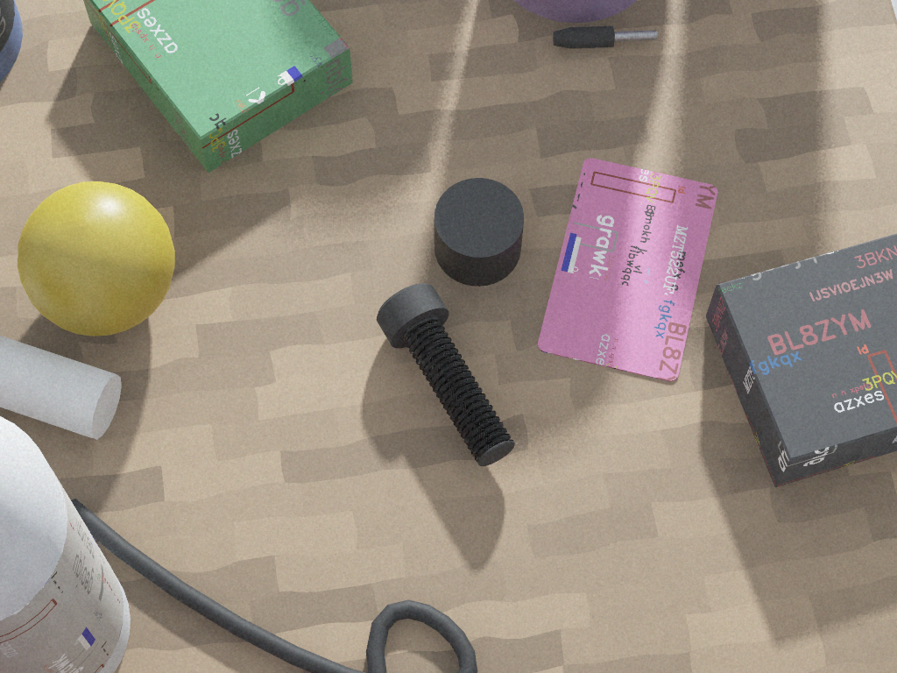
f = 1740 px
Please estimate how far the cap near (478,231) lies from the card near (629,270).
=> 6.3 centimetres
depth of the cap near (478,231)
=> 64.9 centimetres
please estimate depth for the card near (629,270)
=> 67.0 centimetres
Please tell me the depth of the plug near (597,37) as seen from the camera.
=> 70.4 centimetres
